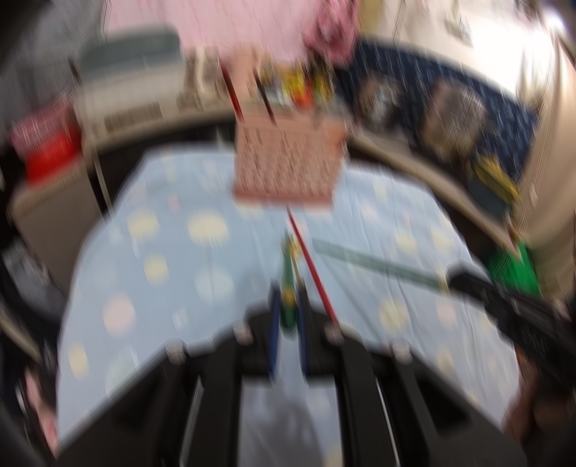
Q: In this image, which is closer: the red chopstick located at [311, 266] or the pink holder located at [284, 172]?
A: The red chopstick.
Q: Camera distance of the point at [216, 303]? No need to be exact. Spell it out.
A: Twenty-four centimetres.
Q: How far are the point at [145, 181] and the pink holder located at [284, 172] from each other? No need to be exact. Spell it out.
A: Twenty-eight centimetres.
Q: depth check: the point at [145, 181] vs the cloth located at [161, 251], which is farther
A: The point at [145, 181].
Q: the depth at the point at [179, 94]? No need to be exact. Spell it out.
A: Fifty-seven centimetres.
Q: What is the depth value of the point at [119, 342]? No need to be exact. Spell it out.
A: Seventeen centimetres.
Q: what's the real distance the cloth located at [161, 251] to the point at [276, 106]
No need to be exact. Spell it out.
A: Seventy-four centimetres.
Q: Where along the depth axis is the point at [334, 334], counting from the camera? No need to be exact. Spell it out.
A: Seven centimetres.
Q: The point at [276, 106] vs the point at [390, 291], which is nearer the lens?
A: The point at [390, 291].
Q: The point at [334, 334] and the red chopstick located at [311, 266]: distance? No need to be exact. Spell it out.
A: Twenty-three centimetres.
